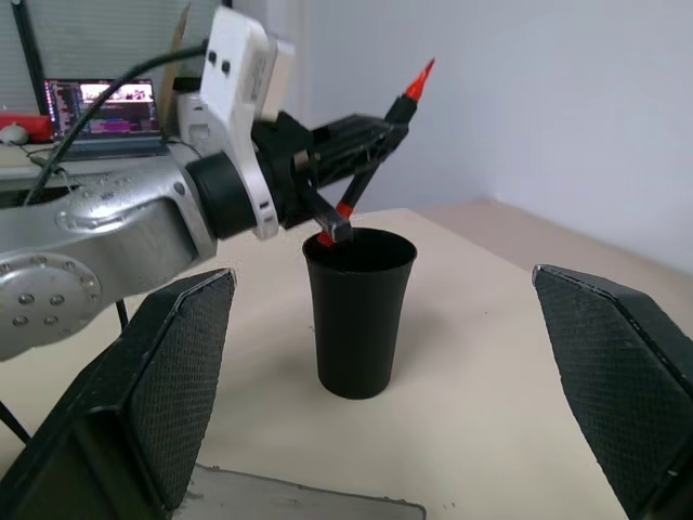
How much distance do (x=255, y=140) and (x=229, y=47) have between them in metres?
0.046

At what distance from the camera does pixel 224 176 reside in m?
0.218

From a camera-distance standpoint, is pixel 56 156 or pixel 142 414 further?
pixel 56 156

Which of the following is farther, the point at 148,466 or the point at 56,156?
the point at 56,156

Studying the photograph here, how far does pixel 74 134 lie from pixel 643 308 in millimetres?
275

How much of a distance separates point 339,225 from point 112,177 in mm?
116

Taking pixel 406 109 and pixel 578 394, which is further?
pixel 406 109

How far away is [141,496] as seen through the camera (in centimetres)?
6.3

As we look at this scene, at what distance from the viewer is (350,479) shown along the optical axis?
25.7cm

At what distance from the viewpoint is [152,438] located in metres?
0.061

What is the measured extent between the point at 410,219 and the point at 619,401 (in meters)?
0.656

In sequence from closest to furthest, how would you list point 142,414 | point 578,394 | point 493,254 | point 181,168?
1. point 142,414
2. point 578,394
3. point 181,168
4. point 493,254

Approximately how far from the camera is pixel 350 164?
26.4 centimetres

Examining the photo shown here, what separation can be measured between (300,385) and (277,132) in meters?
0.196

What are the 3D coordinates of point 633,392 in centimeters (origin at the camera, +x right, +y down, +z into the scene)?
(4.6, 2.1, 6.6)

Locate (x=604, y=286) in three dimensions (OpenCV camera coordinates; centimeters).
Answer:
(4.9, 0.5, 7.8)

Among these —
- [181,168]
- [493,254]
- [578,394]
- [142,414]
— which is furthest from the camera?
[493,254]

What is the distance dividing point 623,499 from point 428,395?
0.264 meters

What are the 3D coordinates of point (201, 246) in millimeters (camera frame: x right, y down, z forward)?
(-72, -7, 222)

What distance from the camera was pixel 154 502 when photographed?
0.064m

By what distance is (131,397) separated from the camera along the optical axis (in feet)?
0.186

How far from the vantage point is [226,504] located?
23.2cm

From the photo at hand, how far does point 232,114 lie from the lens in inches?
7.98
